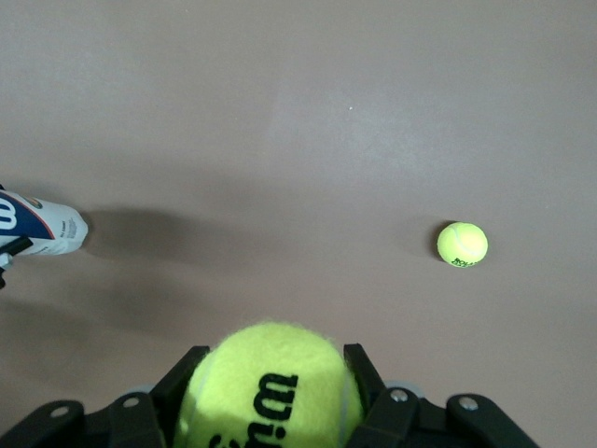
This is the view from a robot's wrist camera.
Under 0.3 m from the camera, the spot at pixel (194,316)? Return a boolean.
false

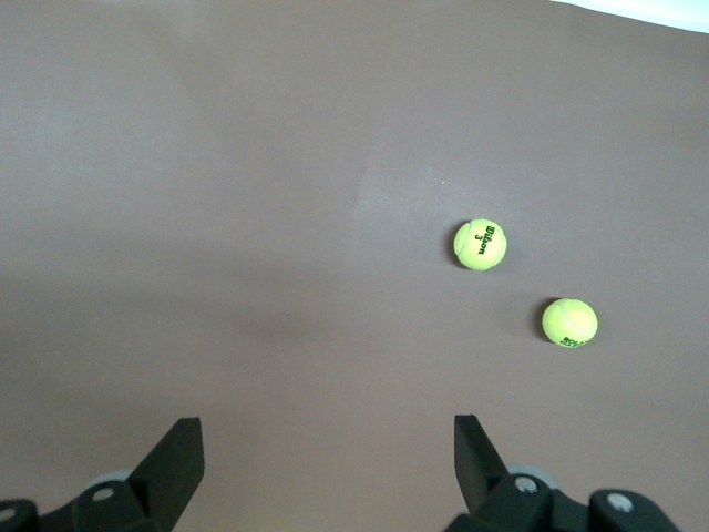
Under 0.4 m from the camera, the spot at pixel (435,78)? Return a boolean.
false

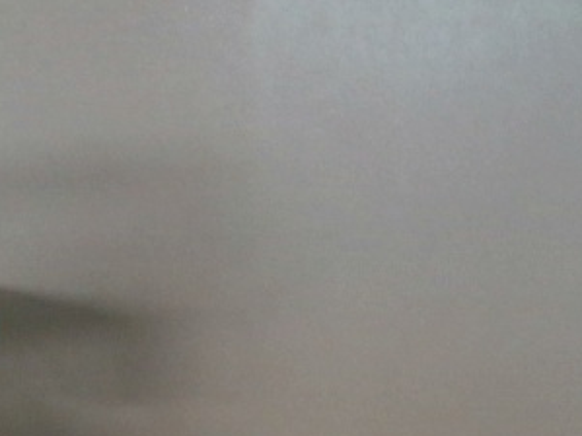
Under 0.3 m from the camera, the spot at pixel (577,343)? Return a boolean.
false

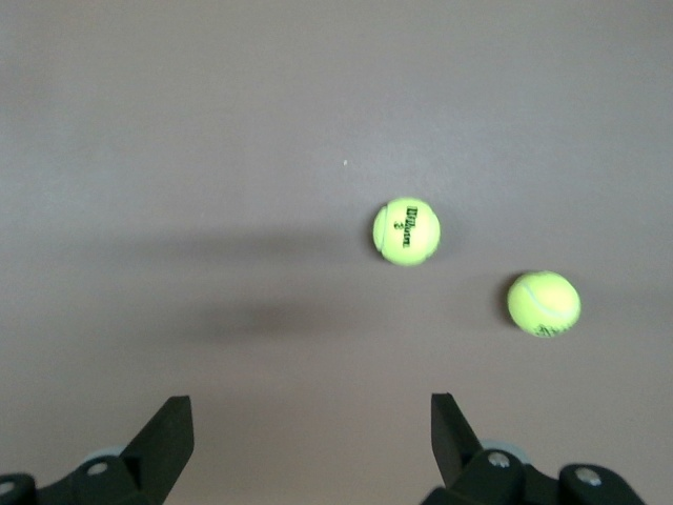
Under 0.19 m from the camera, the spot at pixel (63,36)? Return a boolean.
false

